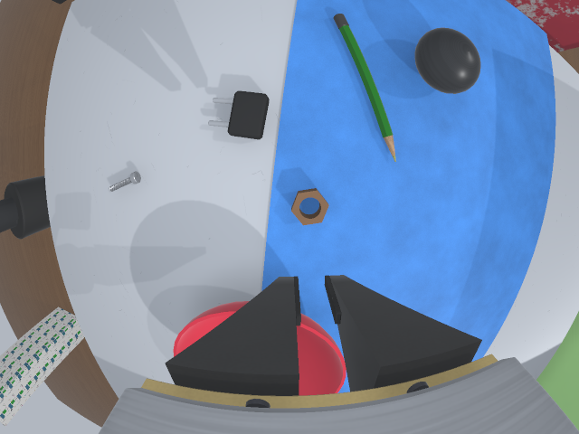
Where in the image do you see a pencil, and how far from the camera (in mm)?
(366, 81), 162 mm

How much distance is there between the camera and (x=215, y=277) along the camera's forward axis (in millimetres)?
219

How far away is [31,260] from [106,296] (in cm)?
239.0

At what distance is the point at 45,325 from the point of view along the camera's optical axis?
1.10m

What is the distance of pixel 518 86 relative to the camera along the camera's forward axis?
15.4cm

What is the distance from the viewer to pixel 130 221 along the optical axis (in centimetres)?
20.8

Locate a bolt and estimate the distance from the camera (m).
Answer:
(134,178), 0.186 m

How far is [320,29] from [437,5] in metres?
0.14

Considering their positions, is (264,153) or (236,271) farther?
(236,271)

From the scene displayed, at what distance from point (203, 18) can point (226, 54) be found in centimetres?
5.1

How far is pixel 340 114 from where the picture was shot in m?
0.18

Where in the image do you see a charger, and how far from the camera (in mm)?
(245, 114), 165 mm

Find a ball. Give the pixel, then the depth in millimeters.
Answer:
(447,61), 118 millimeters

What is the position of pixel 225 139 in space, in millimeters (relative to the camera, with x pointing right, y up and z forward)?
(-53, 64, 187)

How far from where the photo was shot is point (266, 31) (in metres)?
0.16

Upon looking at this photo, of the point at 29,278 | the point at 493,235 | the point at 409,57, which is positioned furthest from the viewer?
the point at 29,278

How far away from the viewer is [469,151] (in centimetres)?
17.9

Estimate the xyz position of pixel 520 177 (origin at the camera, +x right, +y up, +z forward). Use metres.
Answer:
(0.263, 0.045, 0.181)

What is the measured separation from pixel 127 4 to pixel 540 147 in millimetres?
510

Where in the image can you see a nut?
[309,217]

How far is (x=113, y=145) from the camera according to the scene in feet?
0.62

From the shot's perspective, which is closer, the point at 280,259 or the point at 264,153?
the point at 264,153
